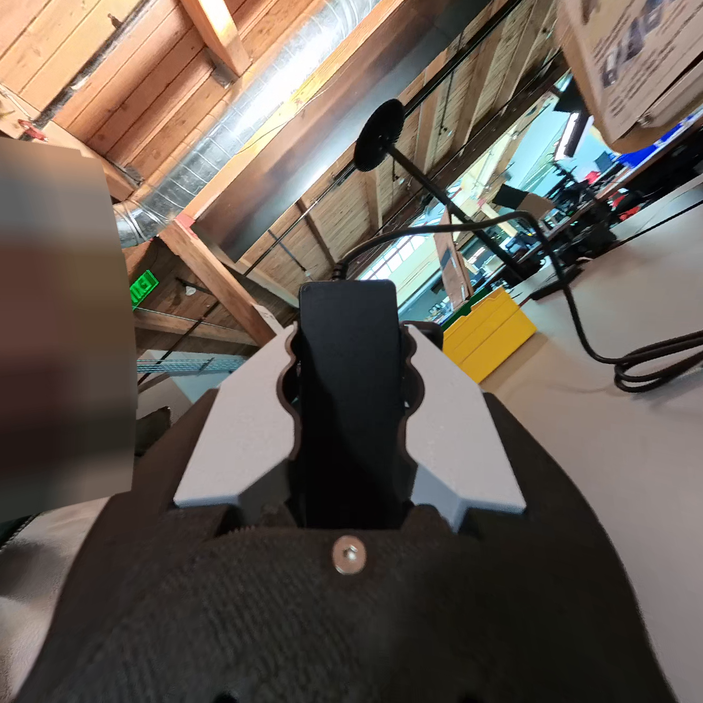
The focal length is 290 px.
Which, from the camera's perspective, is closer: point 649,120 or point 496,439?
point 496,439

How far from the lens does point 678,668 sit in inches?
3.88

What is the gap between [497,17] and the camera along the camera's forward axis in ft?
11.883

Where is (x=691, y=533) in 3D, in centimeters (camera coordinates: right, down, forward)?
(14.4, 7.7, 12.5)

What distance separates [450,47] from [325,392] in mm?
5420

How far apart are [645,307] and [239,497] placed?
1.377 feet

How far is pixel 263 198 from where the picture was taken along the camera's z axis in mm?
2476

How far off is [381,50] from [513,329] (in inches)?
119.22

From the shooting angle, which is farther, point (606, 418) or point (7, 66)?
point (7, 66)

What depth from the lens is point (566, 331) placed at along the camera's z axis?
42.1cm

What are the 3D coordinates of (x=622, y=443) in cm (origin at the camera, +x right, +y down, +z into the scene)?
(17.4, 5.9, 19.0)

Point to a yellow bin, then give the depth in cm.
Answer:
(490, 334), 53.0 cm

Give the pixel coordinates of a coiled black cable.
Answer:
[646, 357]

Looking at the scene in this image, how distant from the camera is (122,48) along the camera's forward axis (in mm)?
1863

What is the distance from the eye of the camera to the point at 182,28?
78.35 inches

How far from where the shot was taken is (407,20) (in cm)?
236.4

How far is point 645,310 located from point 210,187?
2.879m

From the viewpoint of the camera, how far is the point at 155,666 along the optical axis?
3.9 cm

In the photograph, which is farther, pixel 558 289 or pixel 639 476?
pixel 558 289
